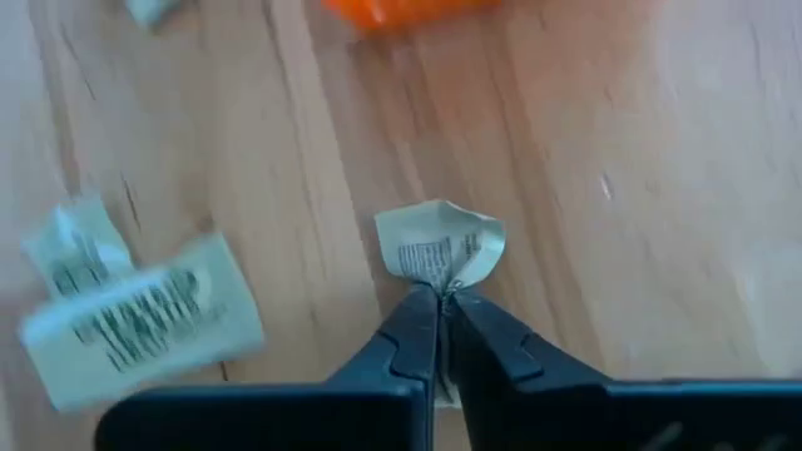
depth reading for the stray packet at <168, 321>: 122 mm
the stray packet at <168, 321> width across: 32 mm
the stray packet at <168, 321> end-to-end length: 64 mm
